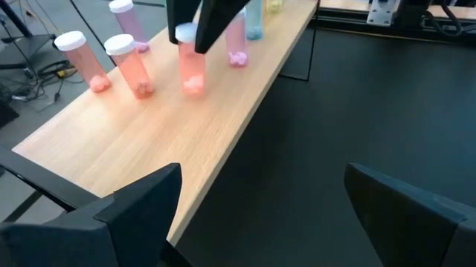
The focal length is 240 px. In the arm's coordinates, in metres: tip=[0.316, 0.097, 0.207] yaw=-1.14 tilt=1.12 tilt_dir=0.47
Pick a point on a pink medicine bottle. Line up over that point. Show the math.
Pink medicine bottle: pixel (192, 70)
Spot straight below the gripper: below the image
Offset right in the image ≈ -0.055 m
Offset up in the image ≈ 0.132 m
Image right, in the arm's axes = (cos(yaw), sin(yaw)) = (cos(-1.14), sin(-1.14)) = (0.418, -0.909)
Image up, in the arm's axes = (-sin(yaw), cos(yaw)) = (0.909, 0.418)
Move = offset right × image right + offset up × image up = -0.055 × (0.418, -0.909) + 0.132 × (0.909, 0.418) = (0.097, 0.105) m
Target = tip + move = (0.316, 0.097) + (0.097, 0.105) = (0.413, 0.202) m
Distance to move = √(0.097² + 0.105²) = 0.143 m
Already lined up (within 0.02 m)? 0.143 ≥ 0.02, so no
